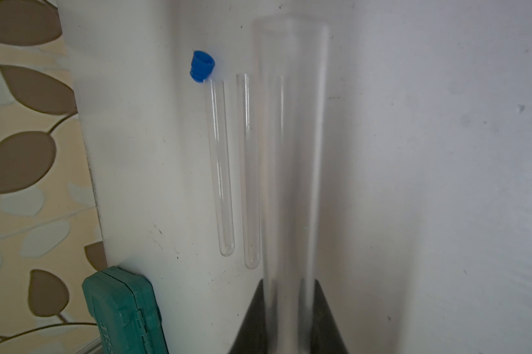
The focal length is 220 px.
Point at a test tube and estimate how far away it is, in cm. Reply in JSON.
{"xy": [215, 91], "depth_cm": 18.6}
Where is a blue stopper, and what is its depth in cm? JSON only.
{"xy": [202, 65], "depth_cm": 17.5}
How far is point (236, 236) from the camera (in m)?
0.205
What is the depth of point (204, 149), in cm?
20.9
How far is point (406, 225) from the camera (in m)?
0.118
